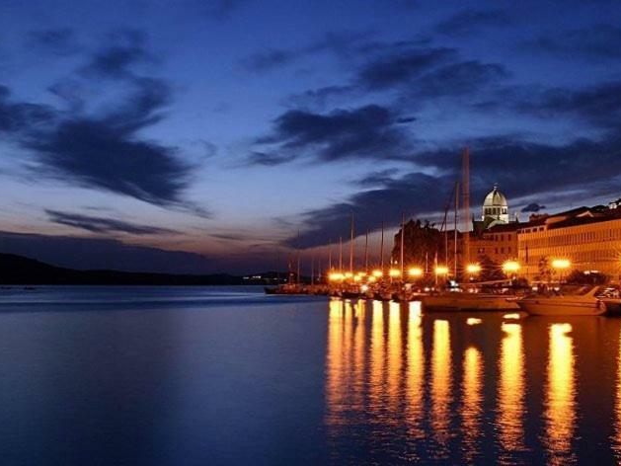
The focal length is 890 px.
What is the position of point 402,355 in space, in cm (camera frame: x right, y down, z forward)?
(438, 586, 4240)

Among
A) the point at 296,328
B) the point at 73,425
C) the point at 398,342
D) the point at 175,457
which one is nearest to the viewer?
the point at 175,457

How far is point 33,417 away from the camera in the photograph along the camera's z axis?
81.7 ft

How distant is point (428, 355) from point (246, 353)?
9158 mm

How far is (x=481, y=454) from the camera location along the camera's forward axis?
19198mm

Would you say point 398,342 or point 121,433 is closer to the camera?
point 121,433

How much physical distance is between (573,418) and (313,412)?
23.3 ft

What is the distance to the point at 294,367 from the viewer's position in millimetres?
37477

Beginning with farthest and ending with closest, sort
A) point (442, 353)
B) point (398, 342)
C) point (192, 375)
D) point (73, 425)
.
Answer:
point (398, 342) > point (442, 353) > point (192, 375) > point (73, 425)

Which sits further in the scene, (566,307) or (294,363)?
(566,307)

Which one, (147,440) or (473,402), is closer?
(147,440)

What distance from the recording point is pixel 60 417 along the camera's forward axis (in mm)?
24852

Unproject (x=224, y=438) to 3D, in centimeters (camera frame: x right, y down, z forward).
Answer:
(-208, 499, 2160)

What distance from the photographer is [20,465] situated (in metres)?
19.0

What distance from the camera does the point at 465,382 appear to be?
31.5m

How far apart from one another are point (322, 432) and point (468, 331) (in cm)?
3981

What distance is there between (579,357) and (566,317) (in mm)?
38347

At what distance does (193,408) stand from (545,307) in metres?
56.5

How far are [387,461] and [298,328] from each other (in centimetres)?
4906

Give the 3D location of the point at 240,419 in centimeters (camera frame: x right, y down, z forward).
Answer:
(-191, 508, 2432)

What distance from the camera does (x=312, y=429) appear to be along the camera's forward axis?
22563 millimetres

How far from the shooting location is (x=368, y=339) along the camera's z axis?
2142 inches

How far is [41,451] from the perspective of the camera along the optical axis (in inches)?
802
